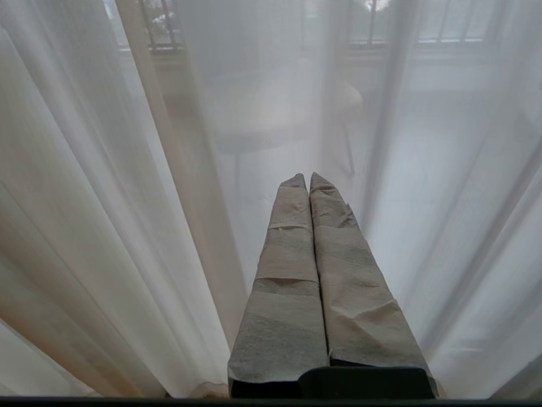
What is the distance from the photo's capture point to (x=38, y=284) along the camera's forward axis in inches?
21.27

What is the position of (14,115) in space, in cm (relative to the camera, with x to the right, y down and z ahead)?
(-27.9, -9.6, 40.0)

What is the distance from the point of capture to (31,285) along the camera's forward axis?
530 millimetres

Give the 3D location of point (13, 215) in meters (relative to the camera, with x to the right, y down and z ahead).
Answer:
(-0.325, 0.015, 0.463)

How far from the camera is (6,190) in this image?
0.44 meters

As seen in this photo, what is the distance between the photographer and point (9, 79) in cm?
37.8

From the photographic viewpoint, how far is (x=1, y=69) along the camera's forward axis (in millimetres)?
371

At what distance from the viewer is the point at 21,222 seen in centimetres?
47.4

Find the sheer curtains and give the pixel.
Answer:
(83, 198)

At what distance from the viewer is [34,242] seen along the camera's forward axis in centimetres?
50.0

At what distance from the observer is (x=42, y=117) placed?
1.362 ft
